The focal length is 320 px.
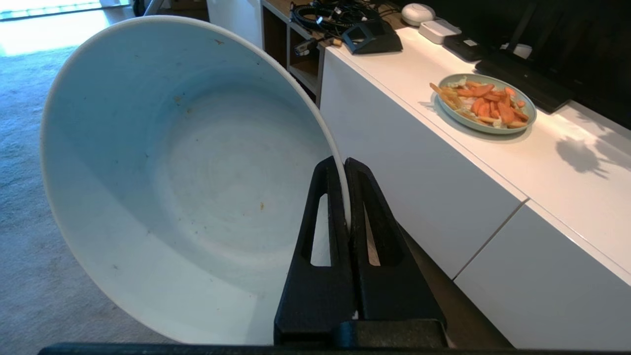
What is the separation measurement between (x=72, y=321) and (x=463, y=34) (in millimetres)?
1209

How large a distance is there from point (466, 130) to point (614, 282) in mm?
318

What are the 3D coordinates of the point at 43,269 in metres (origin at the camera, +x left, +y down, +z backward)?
(0.687, 0.226, -0.788)

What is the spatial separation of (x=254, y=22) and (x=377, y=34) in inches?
22.33

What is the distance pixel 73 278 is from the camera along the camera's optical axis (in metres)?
0.779

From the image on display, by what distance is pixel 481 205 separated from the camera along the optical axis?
570 millimetres

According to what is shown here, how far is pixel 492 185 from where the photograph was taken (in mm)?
535

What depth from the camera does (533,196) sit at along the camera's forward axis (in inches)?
20.07

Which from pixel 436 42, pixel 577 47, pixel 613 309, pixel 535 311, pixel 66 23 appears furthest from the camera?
pixel 66 23

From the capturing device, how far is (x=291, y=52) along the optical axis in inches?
38.41

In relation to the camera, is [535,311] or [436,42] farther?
[436,42]

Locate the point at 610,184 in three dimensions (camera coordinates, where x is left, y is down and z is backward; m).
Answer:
(-0.507, 0.008, -0.539)

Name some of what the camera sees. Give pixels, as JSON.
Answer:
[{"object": "dish", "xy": [187, 172]}]

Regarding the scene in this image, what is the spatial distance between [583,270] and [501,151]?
227 millimetres

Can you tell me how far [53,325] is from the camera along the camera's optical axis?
707 millimetres

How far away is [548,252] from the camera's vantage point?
1.624 feet

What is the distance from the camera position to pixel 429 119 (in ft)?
2.055

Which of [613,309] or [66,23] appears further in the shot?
[66,23]
